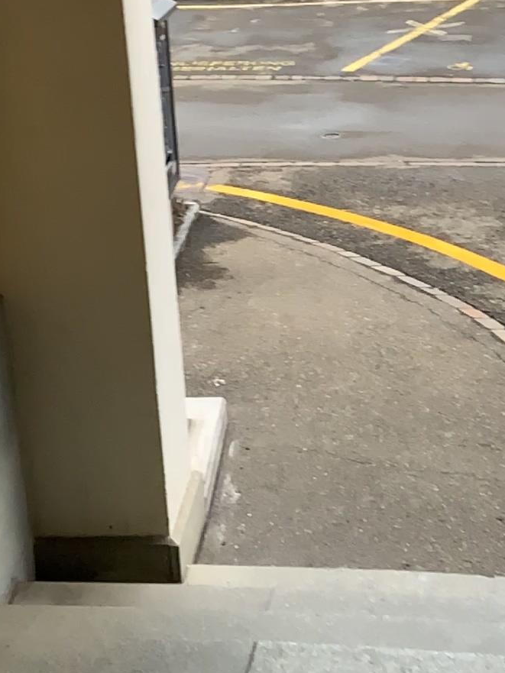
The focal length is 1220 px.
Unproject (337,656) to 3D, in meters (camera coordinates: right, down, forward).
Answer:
(0.19, 0.72, 2.81)

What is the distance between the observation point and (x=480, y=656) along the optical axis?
9.33ft

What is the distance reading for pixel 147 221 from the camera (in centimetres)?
352

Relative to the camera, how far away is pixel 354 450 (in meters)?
4.80

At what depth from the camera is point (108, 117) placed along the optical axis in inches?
134

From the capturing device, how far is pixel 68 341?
365 centimetres

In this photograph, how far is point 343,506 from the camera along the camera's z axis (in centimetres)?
441

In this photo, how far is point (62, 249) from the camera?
355 centimetres

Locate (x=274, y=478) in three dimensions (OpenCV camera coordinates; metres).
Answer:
(0.08, 0.53, 4.61)

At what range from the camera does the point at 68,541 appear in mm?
3935

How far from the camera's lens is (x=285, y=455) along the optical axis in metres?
4.79
